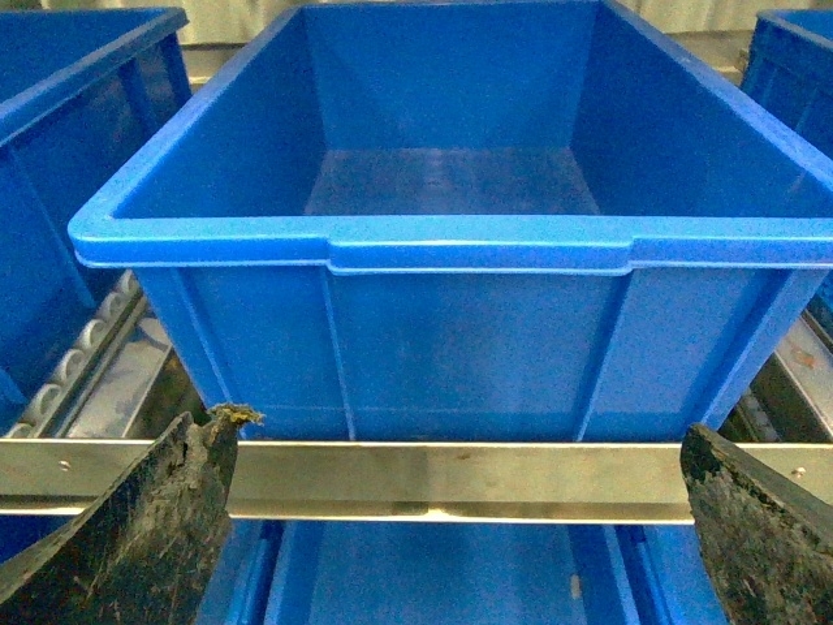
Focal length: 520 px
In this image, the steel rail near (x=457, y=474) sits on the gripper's right.
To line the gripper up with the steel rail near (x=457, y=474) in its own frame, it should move 0.6 in right and 6.0 in down.
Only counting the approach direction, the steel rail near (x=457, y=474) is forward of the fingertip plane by 5.2 in.
